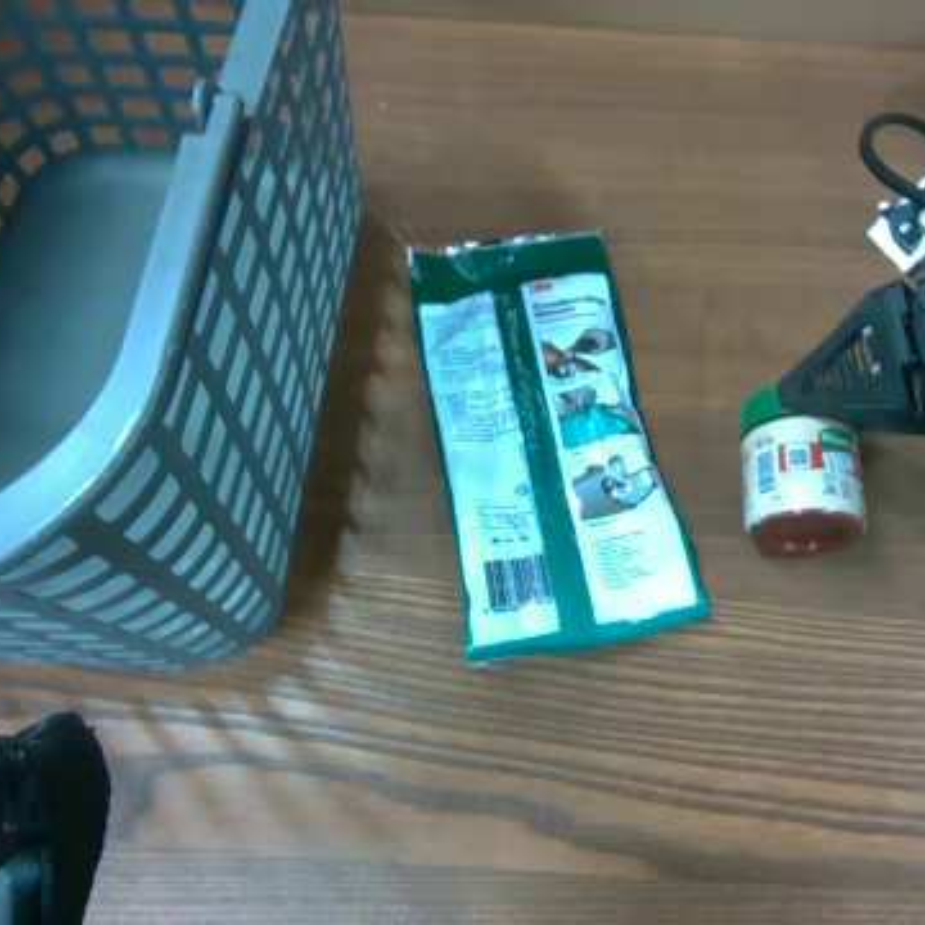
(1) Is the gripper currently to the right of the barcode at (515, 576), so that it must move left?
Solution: yes
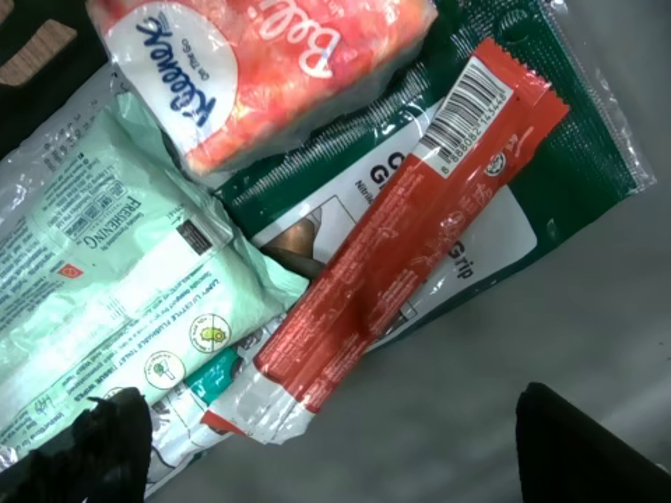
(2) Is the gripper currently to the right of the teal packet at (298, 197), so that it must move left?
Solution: yes
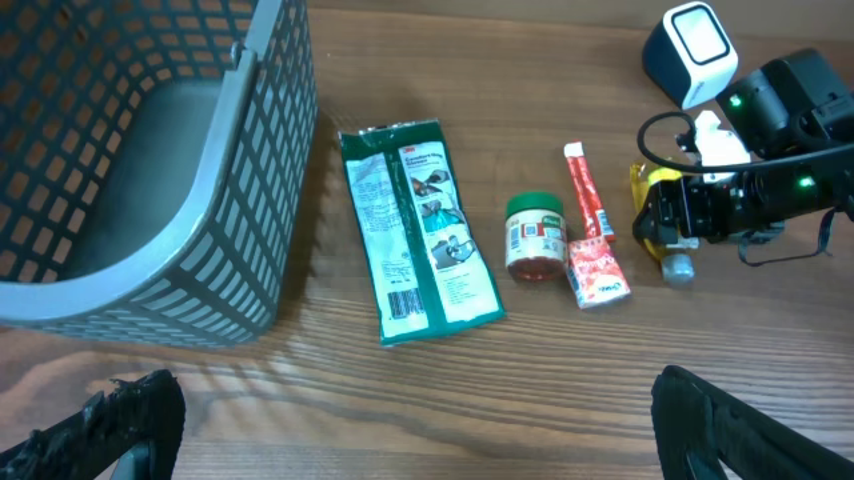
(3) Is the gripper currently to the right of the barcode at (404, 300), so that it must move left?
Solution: yes
